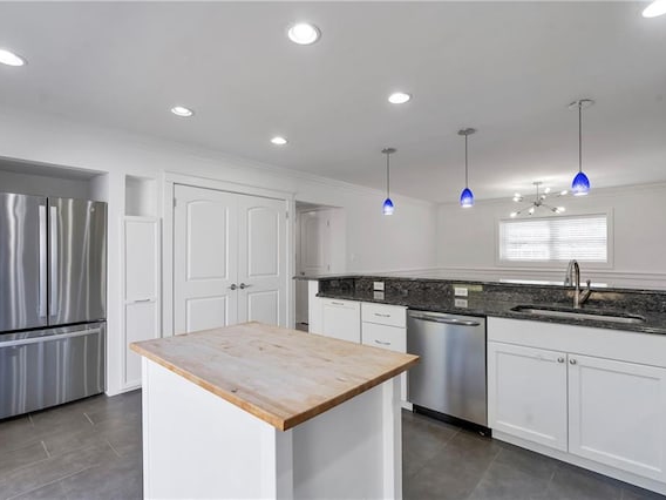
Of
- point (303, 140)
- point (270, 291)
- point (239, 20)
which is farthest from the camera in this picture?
point (270, 291)

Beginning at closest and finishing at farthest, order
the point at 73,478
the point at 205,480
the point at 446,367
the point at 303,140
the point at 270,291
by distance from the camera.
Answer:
1. the point at 205,480
2. the point at 73,478
3. the point at 446,367
4. the point at 303,140
5. the point at 270,291

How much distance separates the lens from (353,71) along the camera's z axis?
2.14 metres

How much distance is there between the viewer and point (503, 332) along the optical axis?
7.62 ft

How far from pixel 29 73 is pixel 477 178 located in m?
5.13

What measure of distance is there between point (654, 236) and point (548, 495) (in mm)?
5909

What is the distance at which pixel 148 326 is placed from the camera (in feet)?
11.1

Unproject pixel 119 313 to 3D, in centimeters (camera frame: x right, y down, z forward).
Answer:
(-198, 59, 321)

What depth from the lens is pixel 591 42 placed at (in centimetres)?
186

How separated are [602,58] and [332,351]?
226 centimetres

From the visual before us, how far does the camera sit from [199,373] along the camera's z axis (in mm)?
1232

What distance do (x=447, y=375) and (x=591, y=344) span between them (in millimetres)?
969

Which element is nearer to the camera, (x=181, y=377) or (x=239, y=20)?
(x=181, y=377)

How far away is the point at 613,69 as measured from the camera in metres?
2.14

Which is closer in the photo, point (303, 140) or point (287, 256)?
point (303, 140)

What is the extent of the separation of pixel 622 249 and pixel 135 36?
7438 millimetres

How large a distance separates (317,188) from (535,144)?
9.12ft

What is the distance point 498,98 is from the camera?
8.26 feet

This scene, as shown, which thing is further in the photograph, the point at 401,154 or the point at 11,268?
the point at 401,154

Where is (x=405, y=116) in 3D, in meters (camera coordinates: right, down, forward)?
(0.60, -1.11, 2.87)

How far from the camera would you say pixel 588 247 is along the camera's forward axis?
6.37 m

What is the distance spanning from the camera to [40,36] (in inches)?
71.4

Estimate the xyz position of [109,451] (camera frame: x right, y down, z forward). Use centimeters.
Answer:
(-147, 132, 228)
